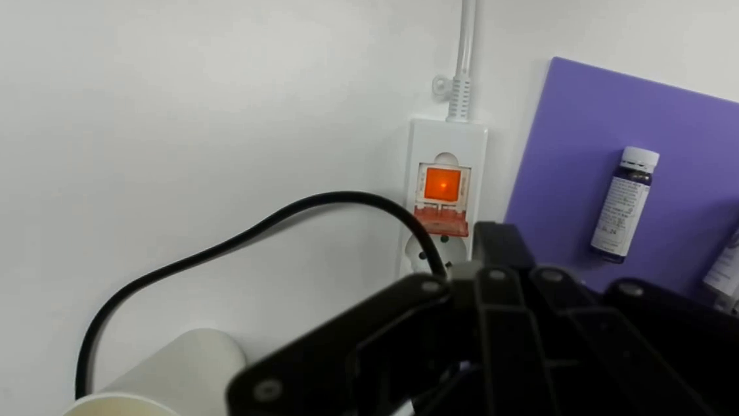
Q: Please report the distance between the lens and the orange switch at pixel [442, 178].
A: 305 millimetres
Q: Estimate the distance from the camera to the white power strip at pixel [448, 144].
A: 299 millimetres
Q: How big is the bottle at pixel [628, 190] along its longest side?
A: 78 millimetres
